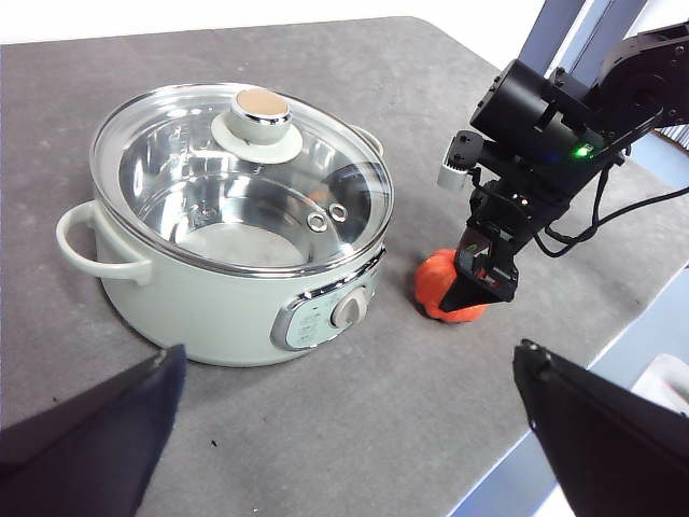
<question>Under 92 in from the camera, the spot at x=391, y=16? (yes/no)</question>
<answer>Yes</answer>
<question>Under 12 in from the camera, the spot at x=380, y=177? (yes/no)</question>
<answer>No</answer>
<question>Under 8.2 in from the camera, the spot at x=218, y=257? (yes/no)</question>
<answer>No</answer>
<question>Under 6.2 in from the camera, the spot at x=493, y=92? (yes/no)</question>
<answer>No</answer>
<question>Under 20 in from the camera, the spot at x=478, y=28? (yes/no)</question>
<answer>No</answer>
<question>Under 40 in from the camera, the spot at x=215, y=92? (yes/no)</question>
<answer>Yes</answer>
